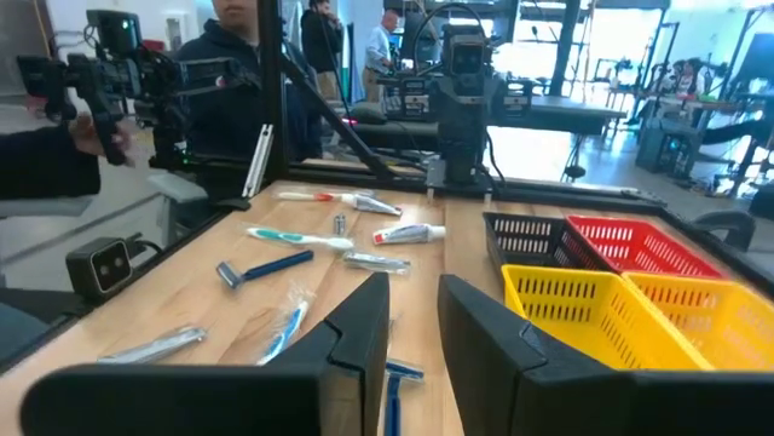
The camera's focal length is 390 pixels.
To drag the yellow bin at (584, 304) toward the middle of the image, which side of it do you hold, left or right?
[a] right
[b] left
[b]
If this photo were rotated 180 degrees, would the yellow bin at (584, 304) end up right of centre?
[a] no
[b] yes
[a]
